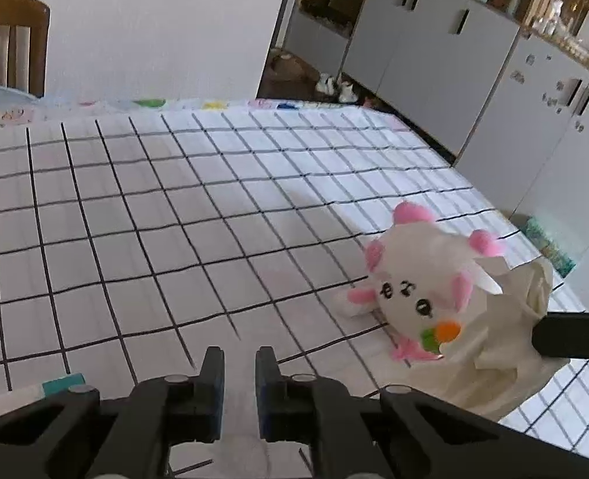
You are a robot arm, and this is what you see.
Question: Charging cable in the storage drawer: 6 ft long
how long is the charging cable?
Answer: 6 ft

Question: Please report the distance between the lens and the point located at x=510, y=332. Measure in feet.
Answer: 0.6

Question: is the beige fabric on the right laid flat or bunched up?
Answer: It's bunched up and creased.

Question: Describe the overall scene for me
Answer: A table covered in a white cloth with a dark grid pattern fills most of the view, with a white and pink plush toy and some beige fabric on the right. Black gripper parts show along the bottom edge. Behind the table there's a pale wall and light grey cabinet-like doors with dark handles.

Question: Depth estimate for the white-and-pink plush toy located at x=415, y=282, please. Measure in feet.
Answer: 1.0

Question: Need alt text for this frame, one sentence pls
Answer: A white and pink plush toy beside a crumpled beige cloth on a grid-patterned table, seen from a wrist or gripper camera.

